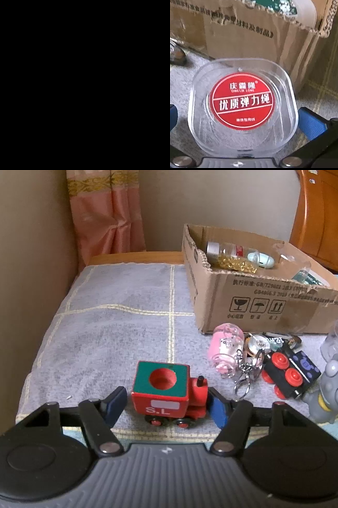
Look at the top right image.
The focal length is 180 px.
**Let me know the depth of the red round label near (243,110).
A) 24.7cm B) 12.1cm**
B

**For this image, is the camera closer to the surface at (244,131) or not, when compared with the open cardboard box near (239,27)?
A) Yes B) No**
A

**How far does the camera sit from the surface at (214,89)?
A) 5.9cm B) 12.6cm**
B

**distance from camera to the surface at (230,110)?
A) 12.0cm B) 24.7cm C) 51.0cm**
A

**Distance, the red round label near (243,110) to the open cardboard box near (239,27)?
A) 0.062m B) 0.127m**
A

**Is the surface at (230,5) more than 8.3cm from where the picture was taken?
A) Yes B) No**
A

